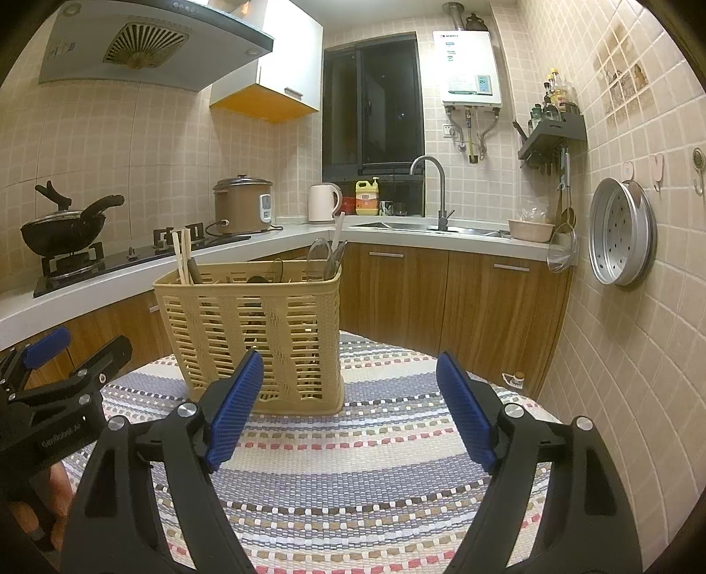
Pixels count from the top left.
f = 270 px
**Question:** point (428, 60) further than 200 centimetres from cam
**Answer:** No.

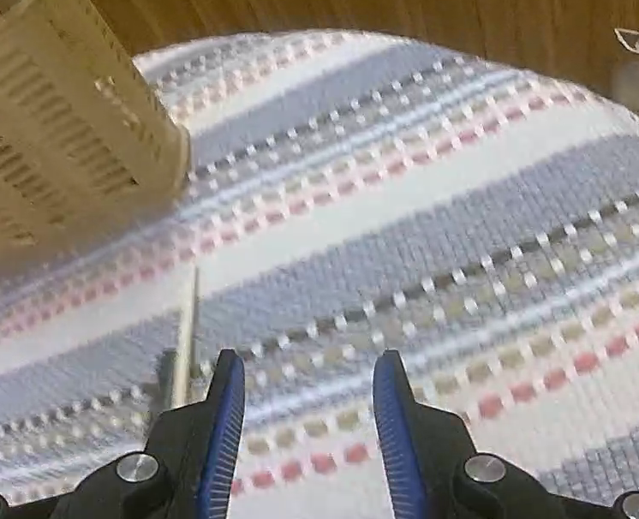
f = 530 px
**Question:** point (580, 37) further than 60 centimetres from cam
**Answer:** Yes.

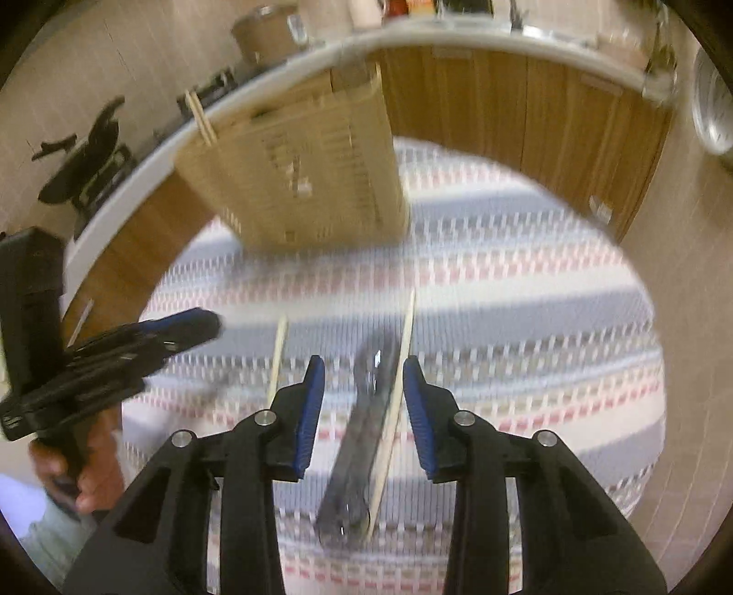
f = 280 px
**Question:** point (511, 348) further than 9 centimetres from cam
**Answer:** Yes.

